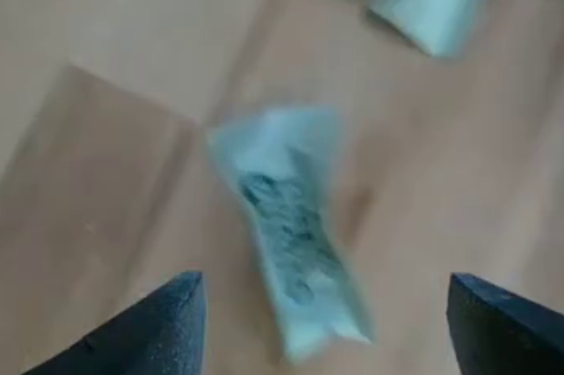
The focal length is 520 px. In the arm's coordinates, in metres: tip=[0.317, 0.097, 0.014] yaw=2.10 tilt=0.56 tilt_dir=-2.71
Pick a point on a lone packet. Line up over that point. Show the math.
Lone packet: pixel (292, 248)
Going straight down, the gripper lands at: (321, 293)
Offset right in the picture ≈ -0.007 m
Offset up in the picture ≈ 0.011 m
Picture right, in the arm's axes = (cos(yaw), sin(yaw)) = (cos(2.10), sin(2.10)) = (-0.505, 0.863)
Picture up, in the arm's axes = (-sin(yaw), cos(yaw)) = (-0.863, -0.505)
Move = offset right * picture right + offset up * picture up = -0.007 * (-0.505, 0.863) + 0.011 * (-0.863, -0.505) = (-0.006, -0.012) m
New position = tip + move = (0.317, 0.097) + (-0.006, -0.012) = (0.311, 0.085) m
Distance to move = sqrt((-0.006)^2 + (-0.012)^2) = 0.013 m
Lined up already (within 0.02 m)? 0.013 < 0.02, so yes
